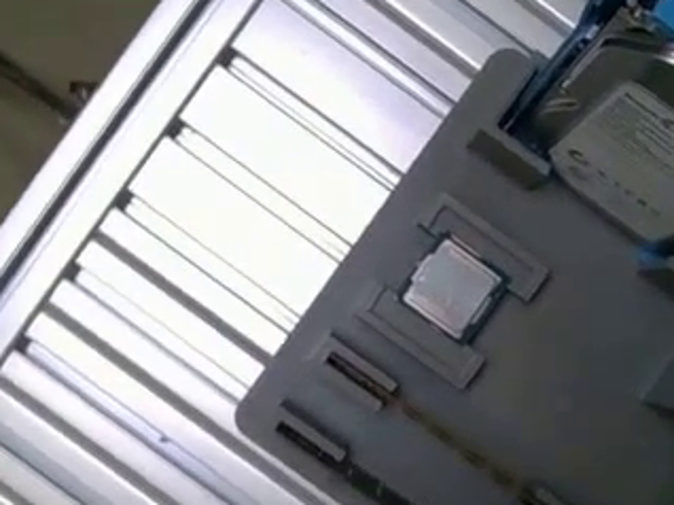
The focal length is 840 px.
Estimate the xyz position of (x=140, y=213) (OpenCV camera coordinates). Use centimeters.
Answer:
(-8.9, -1.7, 38.5)

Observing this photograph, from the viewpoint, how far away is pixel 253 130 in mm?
383

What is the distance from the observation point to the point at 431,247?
360 mm

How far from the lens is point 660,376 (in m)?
0.362

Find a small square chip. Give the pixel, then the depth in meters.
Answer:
(452, 285), 0.357 meters

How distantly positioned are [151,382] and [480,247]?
0.519ft

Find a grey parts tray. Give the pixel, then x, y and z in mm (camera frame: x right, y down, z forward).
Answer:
(586,431), at (110, 79, 362)

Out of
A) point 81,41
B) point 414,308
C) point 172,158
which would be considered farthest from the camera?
point 81,41

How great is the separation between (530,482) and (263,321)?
139 millimetres

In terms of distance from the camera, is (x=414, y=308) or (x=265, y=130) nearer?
(x=414, y=308)

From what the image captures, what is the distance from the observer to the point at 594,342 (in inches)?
14.35

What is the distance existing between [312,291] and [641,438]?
0.525ft

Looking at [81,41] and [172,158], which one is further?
[81,41]

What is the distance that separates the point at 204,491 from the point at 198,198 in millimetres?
132

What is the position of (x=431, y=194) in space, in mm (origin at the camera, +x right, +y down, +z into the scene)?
(41, -25, 370)

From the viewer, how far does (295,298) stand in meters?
0.377

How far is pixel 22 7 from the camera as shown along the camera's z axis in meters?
1.183

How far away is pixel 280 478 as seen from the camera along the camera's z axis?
0.371m

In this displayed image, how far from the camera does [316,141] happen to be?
1.254 feet
